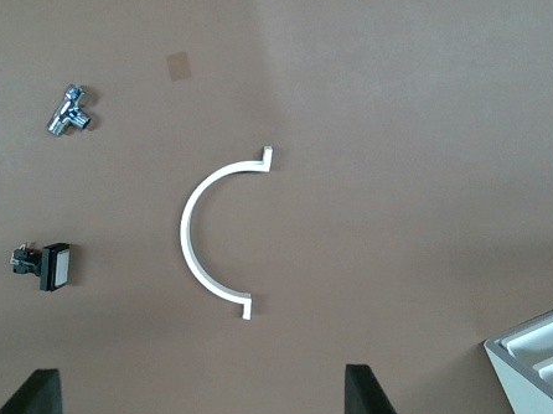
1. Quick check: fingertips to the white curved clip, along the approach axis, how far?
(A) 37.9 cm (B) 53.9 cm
(A) 37.9 cm
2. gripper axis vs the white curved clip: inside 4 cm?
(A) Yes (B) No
(B) No
